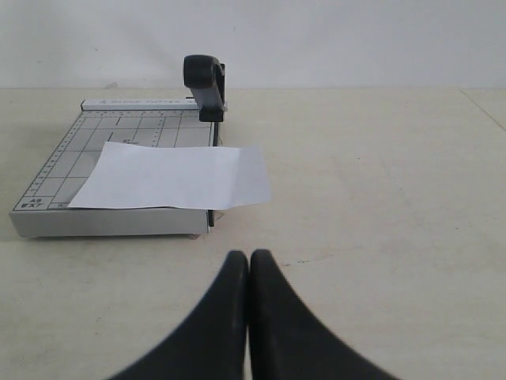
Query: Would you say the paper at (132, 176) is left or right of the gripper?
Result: left
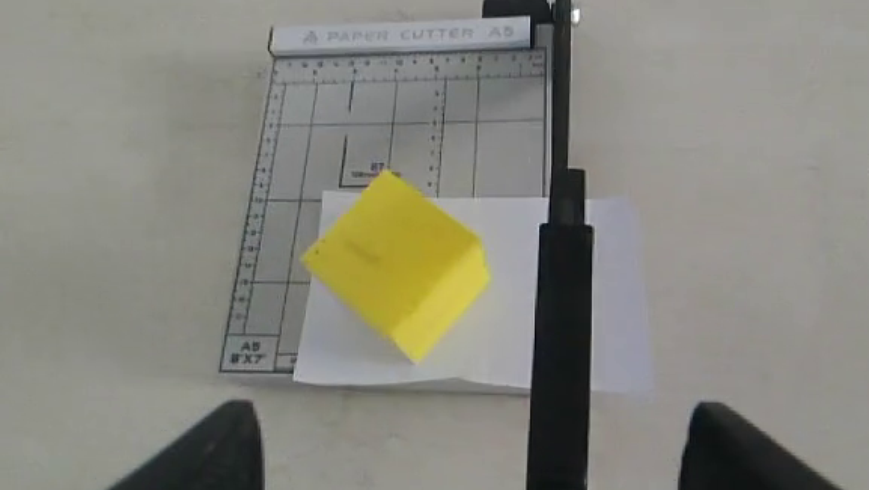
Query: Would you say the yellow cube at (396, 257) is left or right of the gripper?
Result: left
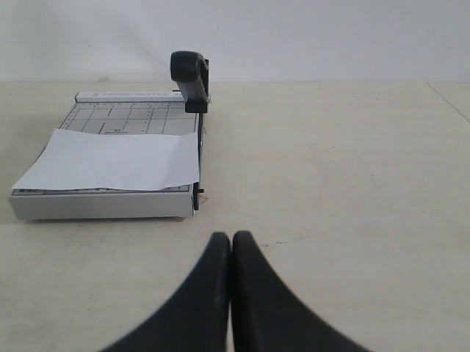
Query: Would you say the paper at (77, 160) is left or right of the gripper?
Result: left
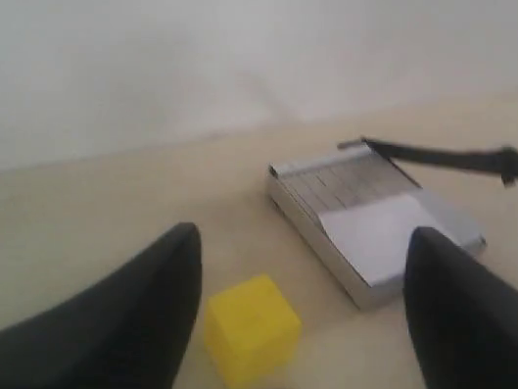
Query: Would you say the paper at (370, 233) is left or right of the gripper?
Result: right
